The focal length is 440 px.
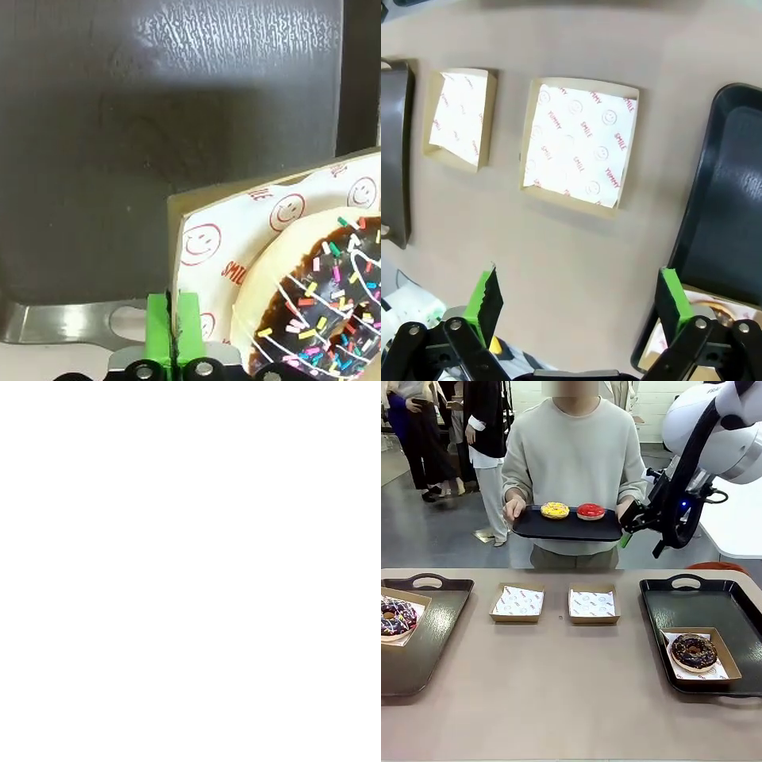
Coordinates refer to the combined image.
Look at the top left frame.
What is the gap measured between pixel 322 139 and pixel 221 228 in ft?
0.569

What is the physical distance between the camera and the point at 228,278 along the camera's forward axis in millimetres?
152

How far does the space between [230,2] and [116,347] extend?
0.243m

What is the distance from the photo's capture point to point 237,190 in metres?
0.141

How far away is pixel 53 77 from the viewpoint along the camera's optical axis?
0.249 meters

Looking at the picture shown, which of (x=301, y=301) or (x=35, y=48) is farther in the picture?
(x=35, y=48)

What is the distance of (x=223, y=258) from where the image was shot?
148 mm

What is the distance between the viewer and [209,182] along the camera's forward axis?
290mm

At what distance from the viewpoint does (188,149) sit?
0.278 metres

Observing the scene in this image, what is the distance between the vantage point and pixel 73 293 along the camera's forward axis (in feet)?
1.015

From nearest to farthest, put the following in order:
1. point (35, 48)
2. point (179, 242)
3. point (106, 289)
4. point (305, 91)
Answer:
point (179, 242) → point (35, 48) → point (305, 91) → point (106, 289)

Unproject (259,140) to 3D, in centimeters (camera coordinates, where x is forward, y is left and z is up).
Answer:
(28.3, -4.5, 3.2)

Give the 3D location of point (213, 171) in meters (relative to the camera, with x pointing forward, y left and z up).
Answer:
(0.287, -0.015, 0.013)

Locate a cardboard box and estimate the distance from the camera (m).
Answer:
(205,235), 0.141 m

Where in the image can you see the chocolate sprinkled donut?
[337,297]

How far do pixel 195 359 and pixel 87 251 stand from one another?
209 millimetres

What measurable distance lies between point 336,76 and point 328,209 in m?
0.145

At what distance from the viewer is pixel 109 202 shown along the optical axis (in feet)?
0.935

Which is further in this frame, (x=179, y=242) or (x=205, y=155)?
(x=205, y=155)
